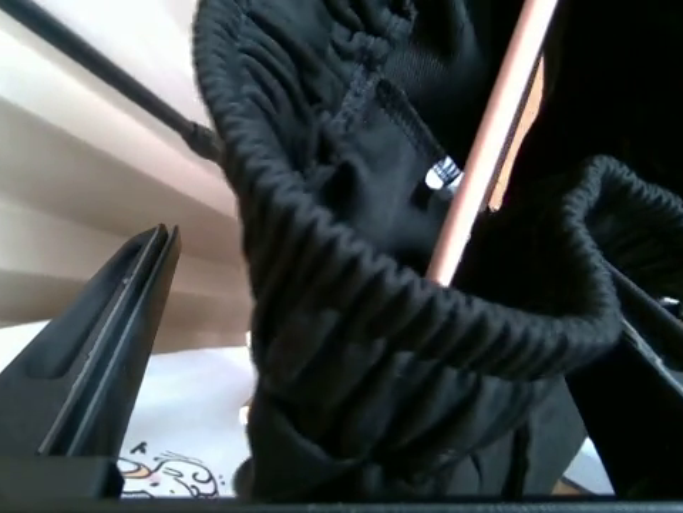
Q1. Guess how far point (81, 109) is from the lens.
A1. approx. 65.2 cm

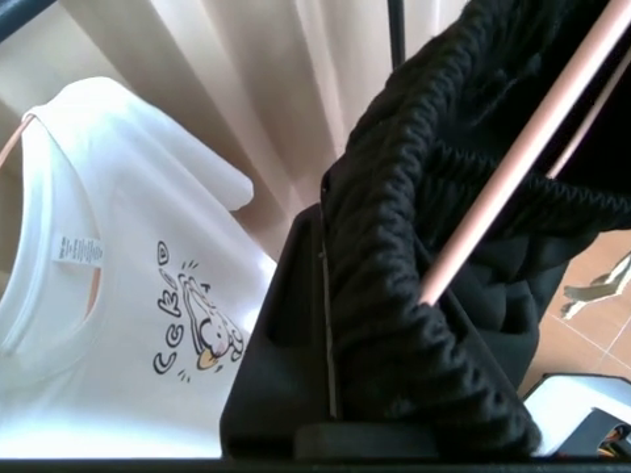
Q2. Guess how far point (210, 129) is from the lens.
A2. approx. 70.7 cm

